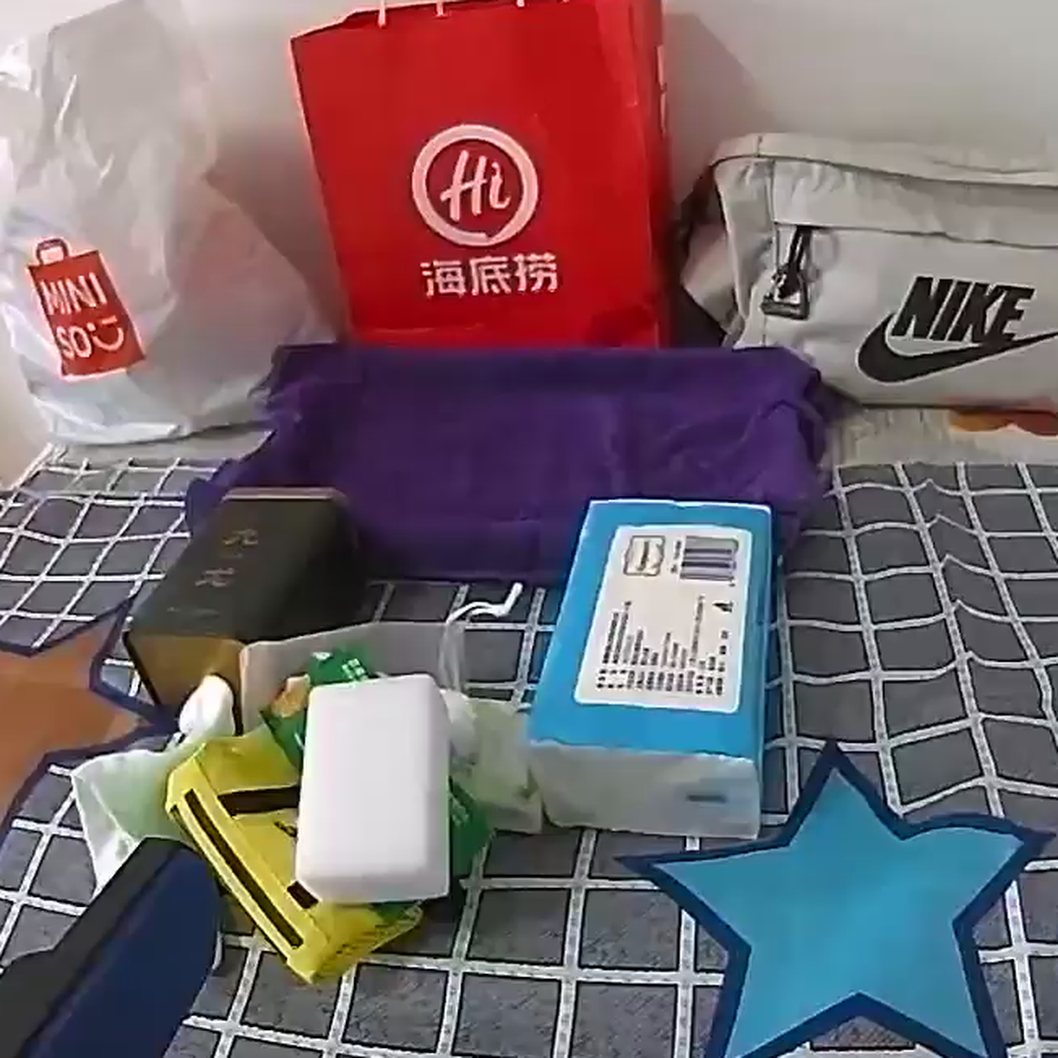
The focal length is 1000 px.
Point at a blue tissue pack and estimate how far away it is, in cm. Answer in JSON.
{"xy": [653, 677], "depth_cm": 39.8}
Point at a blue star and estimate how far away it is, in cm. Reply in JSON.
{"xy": [842, 919], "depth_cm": 36.0}
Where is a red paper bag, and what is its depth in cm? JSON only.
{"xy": [490, 143], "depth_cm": 60.5}
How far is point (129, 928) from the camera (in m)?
0.086
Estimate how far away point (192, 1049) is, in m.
0.325
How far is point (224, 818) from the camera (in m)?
0.353
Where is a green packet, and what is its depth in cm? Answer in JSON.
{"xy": [473, 831], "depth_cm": 36.1}
